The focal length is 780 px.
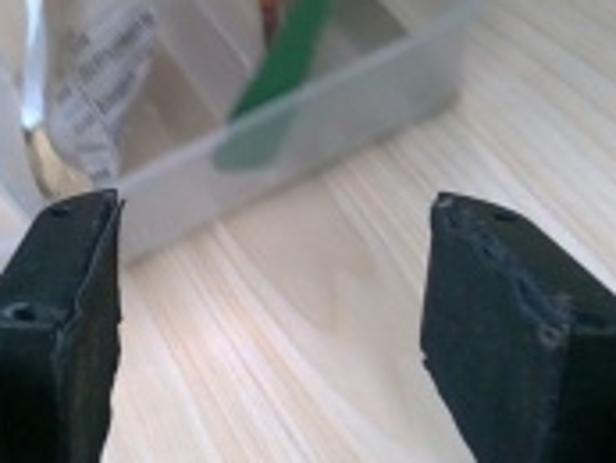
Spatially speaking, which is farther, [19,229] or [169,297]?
[19,229]

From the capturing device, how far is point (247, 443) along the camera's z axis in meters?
0.234

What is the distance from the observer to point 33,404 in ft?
0.228

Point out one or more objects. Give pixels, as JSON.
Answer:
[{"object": "bin", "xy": [407, 33]}]

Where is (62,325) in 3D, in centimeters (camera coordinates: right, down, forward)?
(-2.2, 0.9, 6.9)

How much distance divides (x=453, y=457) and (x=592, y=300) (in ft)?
0.514

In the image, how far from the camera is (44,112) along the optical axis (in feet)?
0.718

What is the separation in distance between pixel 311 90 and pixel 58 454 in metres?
0.178

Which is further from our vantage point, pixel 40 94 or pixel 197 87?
pixel 197 87

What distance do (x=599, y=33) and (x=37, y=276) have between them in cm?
27.3

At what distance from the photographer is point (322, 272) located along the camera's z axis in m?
0.262

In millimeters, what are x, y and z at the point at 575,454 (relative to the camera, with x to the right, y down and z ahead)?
(25, 21, 80)

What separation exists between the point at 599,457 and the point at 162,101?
10.28 inches

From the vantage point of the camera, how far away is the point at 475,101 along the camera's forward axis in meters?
0.292

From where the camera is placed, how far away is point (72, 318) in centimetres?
7.0

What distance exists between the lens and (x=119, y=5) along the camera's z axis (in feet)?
0.785

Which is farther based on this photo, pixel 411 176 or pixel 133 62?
pixel 411 176

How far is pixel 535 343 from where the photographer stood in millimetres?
80
